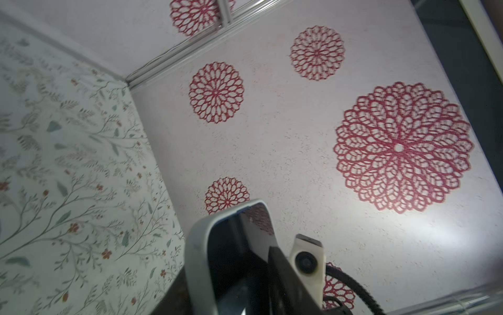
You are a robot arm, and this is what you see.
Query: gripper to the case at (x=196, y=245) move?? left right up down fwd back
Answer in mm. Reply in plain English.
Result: Getting the fingertips onto the case at (x=196, y=245) requires moving 15 mm left, 28 mm up and 15 mm back.
